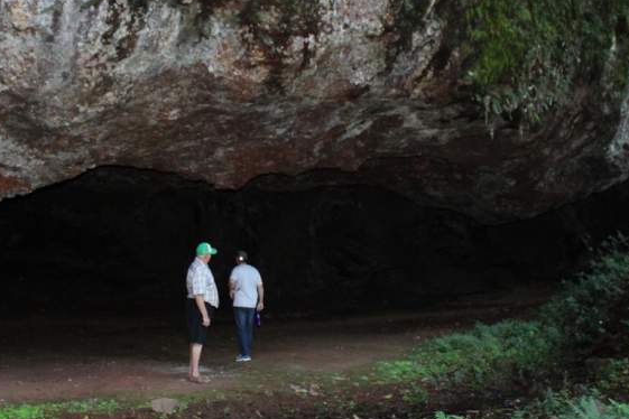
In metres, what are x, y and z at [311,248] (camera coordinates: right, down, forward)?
(-0.09, 0.89, 19.45)

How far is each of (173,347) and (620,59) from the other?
7.12 meters

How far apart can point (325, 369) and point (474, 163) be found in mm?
3870

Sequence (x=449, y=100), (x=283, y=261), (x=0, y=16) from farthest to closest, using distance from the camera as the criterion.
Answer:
(x=283, y=261) → (x=449, y=100) → (x=0, y=16)

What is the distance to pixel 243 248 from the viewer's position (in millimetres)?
18897

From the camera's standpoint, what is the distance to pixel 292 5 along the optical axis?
8.08 metres

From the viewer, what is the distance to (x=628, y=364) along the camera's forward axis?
905cm

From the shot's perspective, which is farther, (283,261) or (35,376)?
(283,261)

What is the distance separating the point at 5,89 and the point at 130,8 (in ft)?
4.33

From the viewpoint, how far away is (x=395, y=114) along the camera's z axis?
10.2 meters

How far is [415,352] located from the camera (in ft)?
37.4

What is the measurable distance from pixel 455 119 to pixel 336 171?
404 cm

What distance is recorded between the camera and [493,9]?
31.0 ft

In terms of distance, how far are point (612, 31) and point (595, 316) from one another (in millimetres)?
3909

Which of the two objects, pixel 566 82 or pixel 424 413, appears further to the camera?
pixel 566 82

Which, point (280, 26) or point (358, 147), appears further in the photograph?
point (358, 147)

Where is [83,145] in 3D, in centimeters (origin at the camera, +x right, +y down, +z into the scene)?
(-238, -66, 853)

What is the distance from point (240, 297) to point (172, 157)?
6.24 feet

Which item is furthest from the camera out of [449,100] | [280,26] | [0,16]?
[449,100]

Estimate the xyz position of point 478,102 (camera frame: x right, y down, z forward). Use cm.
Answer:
(191, -126, 1000)

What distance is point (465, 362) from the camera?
35.1 feet

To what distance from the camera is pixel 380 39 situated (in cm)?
884

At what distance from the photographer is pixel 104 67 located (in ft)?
24.8
